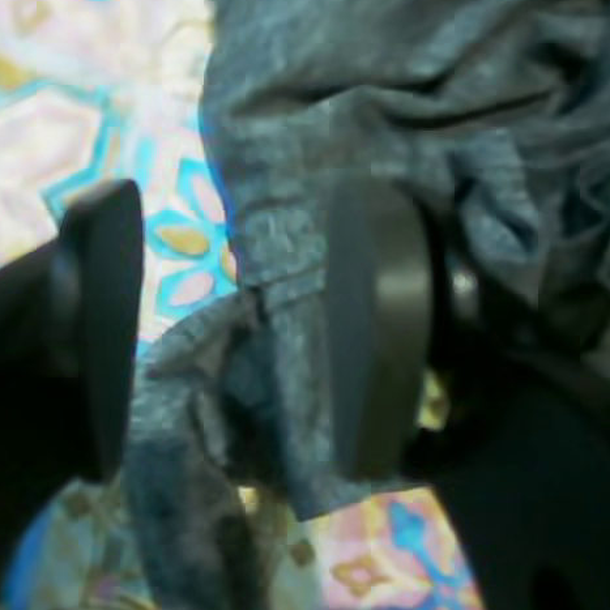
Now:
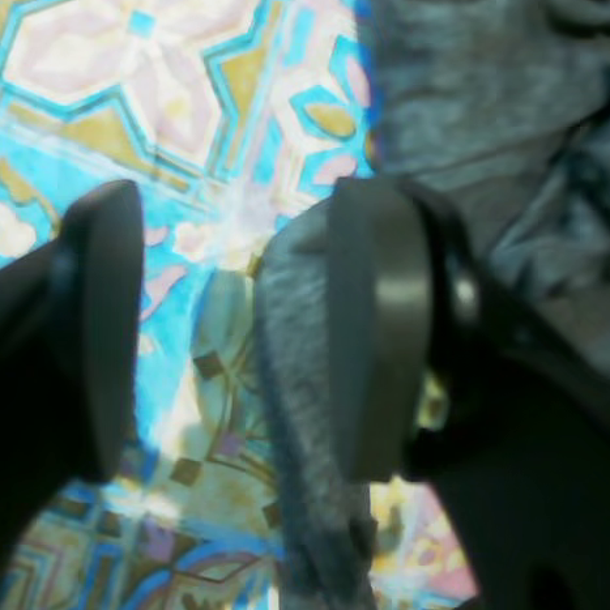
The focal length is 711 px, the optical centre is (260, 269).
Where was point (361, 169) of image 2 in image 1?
[219, 285]
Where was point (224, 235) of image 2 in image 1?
hidden
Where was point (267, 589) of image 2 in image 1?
out of view
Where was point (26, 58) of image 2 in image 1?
out of view
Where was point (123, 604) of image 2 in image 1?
out of view
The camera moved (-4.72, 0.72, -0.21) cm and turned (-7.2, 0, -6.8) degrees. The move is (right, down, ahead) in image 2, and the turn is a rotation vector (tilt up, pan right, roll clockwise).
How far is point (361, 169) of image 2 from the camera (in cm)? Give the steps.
In image 1: (219, 285)
Lens distortion: small
Without the rotation = (219, 285) rotated by (7.2, 0, 6.8) degrees = (222, 191)
Disparity in x = 222 - 361 = -139 px
Pixels from centre = 222 - 260 = -38 px
Depth = (focal length × move right - pixels from centre × move ahead) / disparity = (711 × (-4.72) - (-38) × (-0.21)) / (-139) = (-3355.92 - 7.98) / (-139) = -3363.9 / (-139) = 24.2 cm
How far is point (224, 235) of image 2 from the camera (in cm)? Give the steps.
In image 1: hidden, so can't triangulate
Depth ≈ 22.8 cm
